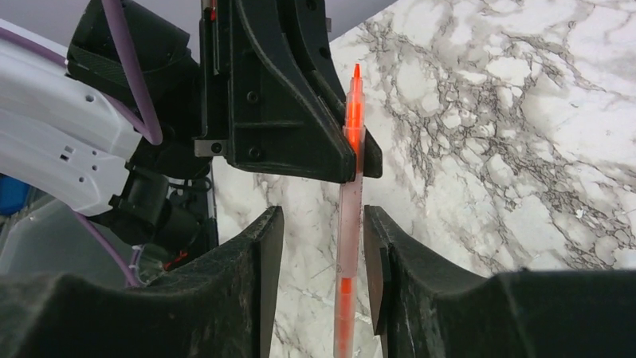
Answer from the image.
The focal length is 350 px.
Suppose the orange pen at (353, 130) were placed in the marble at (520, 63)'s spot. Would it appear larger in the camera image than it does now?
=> no
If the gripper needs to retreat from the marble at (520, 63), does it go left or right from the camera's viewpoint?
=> left
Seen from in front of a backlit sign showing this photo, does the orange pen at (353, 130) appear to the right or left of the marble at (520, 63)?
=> left
